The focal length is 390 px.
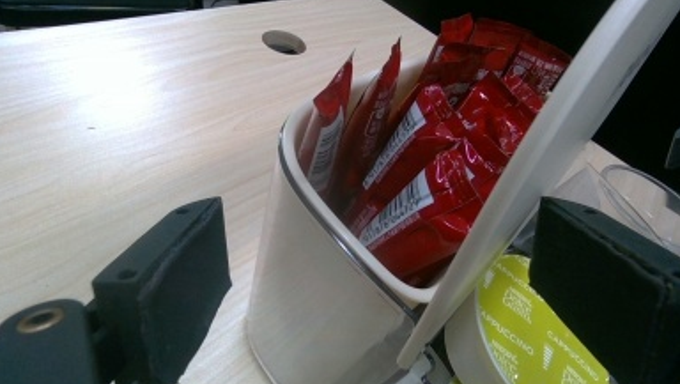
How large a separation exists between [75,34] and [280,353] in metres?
0.33

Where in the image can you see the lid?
(549, 158)

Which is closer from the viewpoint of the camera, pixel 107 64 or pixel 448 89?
pixel 448 89

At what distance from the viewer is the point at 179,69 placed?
0.34 m

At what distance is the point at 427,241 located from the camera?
0.348 ft

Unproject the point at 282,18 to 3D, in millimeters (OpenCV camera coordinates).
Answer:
(-69, -207, 458)

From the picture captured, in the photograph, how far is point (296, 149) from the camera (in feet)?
0.38

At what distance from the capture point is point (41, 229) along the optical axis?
0.699 feet

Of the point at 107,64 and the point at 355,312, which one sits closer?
the point at 355,312

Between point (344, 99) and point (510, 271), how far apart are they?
81 mm

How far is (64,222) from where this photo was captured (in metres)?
0.22

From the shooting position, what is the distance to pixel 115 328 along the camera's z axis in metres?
0.06

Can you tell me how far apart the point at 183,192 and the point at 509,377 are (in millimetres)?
219

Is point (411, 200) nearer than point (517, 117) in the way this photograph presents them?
Yes

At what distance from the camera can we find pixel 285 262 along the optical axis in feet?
0.43

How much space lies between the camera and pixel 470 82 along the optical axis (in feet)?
0.56

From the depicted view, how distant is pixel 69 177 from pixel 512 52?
0.863 feet

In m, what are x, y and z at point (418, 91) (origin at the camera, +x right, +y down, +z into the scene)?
(0.028, -0.035, 0.135)
